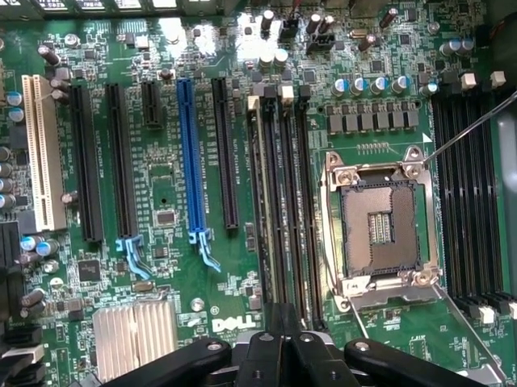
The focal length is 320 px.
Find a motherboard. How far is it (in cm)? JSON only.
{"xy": [170, 169], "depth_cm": 19.4}
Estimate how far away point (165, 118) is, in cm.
19.4
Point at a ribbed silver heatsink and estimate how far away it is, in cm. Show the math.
Pixel: (133, 330)
Endpoints: (95, 344), (176, 334)
Span in pixels = √((176 − 95)² + (344 − 334)²) = 82 px
Actual span ≈ 4.6 cm
Distance = focal length × actual span / span in pixels = 320 × 4.6 / 82 = 18.0 cm
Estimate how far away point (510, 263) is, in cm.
21.3
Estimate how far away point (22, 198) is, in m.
0.184
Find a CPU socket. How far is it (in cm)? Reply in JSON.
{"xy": [380, 226], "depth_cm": 20.6}
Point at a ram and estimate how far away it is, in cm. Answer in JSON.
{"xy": [266, 202], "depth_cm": 19.9}
